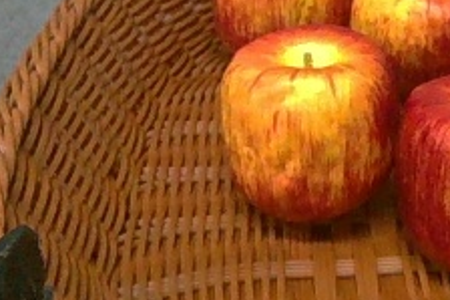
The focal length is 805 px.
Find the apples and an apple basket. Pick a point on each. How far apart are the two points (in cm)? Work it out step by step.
Apples: pixel (303, 126), depth ≈ 27.2 cm
Apple basket: pixel (55, 177), depth ≈ 27.3 cm
Gap across the image ≈ 8.7 cm
Depth gap = 27.3 − 27.2 = 0.1 cm
Straight-line distance = √(gap across the image² + depth gap²) = √(8.7² + 0.1²) = 8.7 cm
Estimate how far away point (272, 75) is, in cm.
28.1
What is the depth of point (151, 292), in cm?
27.0
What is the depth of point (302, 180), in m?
0.278
